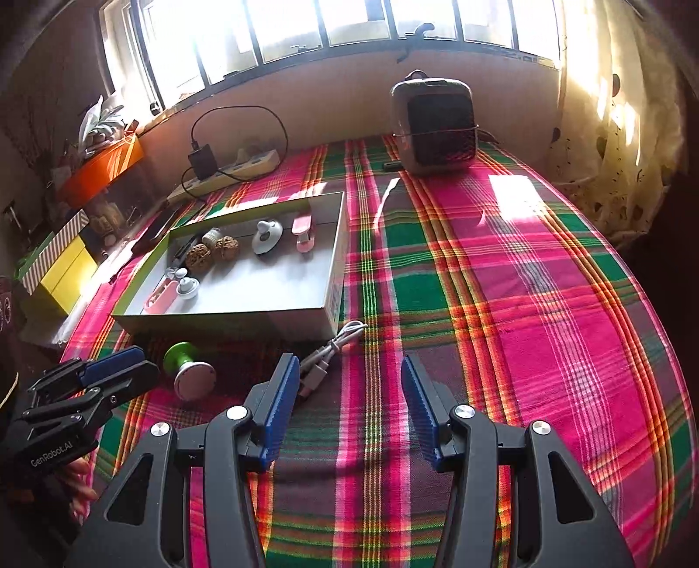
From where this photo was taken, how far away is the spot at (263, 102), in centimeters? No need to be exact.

Looks like 45 cm.

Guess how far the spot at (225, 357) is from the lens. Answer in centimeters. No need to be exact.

Somewhere near 19 cm.

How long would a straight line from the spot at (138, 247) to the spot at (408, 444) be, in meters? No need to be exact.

My estimate is 0.48 m.

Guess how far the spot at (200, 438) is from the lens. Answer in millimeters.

About 67 mm from the camera.

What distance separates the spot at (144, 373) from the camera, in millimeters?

Roughly 127 mm from the viewpoint.

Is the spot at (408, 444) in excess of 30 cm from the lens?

no

